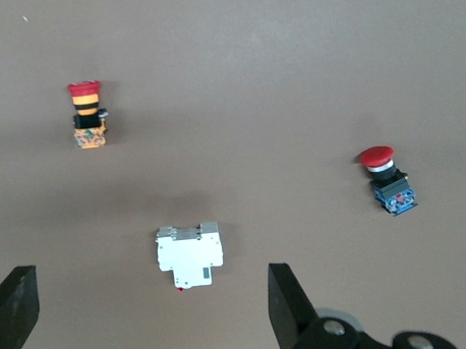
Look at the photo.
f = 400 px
### What's the minimum gripper opening that fits around the white breaker @ (188, 250)?
approximately 7.7 cm

### The white breaker @ (188, 250) is how far from the camera?
approximately 47.1 cm

